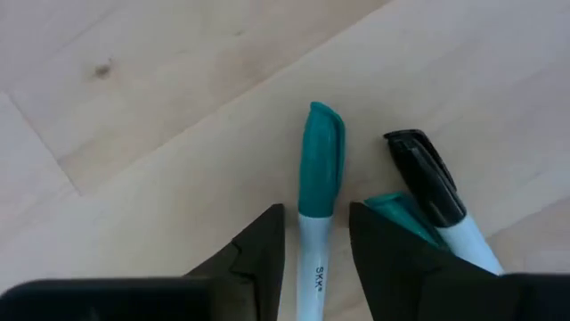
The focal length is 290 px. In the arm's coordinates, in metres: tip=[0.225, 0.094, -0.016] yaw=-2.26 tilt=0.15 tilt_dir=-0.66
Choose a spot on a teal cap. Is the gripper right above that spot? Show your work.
Teal cap: at (318, 178)
Going straight down, the gripper lands at: (314, 213)
Offset right in the image: about 0.001 m
Offset up in the image: about 0.015 m
Image right, in the arm's axes = (cos(yaw), sin(yaw)) = (cos(-2.26), sin(-2.26)) = (-0.636, -0.772)
Image up, in the arm's axes = (-sin(yaw), cos(yaw)) = (0.772, -0.636)
Move = offset right * image right + offset up * image up = 0.001 * (-0.636, -0.772) + 0.015 * (0.772, -0.636) = (0.011, -0.010) m
New position = tip + move = (0.225, 0.094) + (0.011, -0.010) = (0.236, 0.084) m
Length of the move = sqrt(0.011^2 + (-0.010)^2) = 0.015 m
Lined up (within 0.02 m)? 0.015 < 0.02, so yes
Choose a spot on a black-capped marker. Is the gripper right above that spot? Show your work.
Black-capped marker: at (427, 189)
Going straight down, the gripper lands at: (314, 213)
Offset right in the image: about 0.037 m
Offset up in the image: about 0.013 m
Image right, in the arm's axes = (cos(yaw), sin(yaw)) = (cos(-2.26), sin(-2.26)) = (-0.636, -0.772)
Image up, in the arm's axes = (-sin(yaw), cos(yaw)) = (0.772, -0.636)
Move = offset right * image right + offset up * image up = 0.037 * (-0.636, -0.772) + 0.013 * (0.772, -0.636) = (-0.013, -0.037) m
New position = tip + move = (0.225, 0.094) + (-0.013, -0.037) = (0.212, 0.057) m
Length of the move = sqrt((-0.013)^2 + (-0.037)^2) = 0.039 m
Lined up (within 0.02 m)? 0.039 >= 0.02, so no
